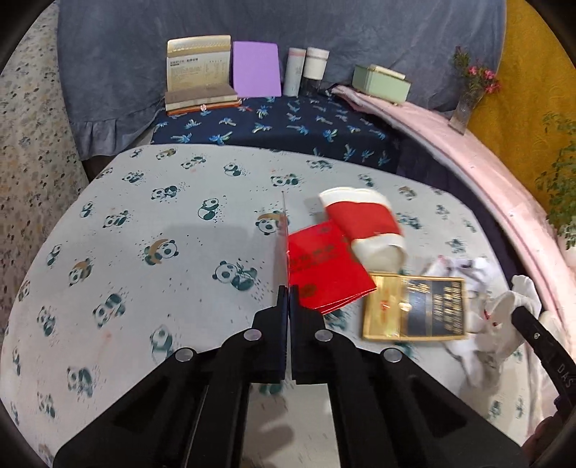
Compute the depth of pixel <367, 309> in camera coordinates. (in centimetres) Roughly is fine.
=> 16 centimetres.
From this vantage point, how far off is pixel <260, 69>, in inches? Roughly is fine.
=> 23 inches.
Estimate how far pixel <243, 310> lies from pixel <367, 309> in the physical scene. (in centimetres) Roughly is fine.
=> 10 centimetres.
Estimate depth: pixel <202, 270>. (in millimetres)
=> 177 millimetres.
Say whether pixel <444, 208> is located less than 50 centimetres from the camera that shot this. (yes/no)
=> Yes.
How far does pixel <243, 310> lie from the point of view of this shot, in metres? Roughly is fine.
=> 0.16 metres.
